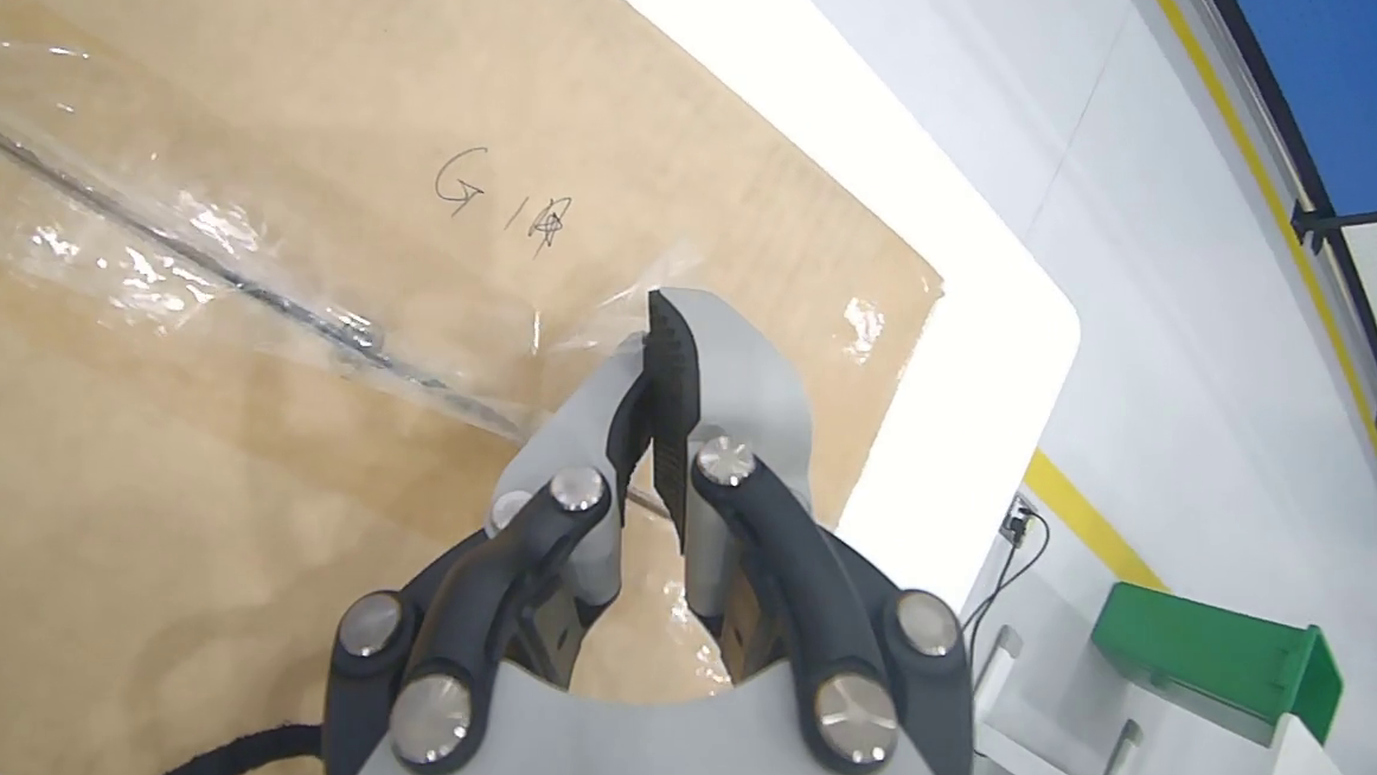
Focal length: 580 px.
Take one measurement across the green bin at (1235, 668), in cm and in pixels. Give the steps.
Physical size ≈ 25.1 cm
Edge pixels: (1204, 717), (1229, 611)
Apparent size = √((1229 − 1204)² + (717 − 611)²) = 109 px
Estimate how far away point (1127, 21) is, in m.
1.638
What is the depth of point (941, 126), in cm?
131.4
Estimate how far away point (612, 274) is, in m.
0.162
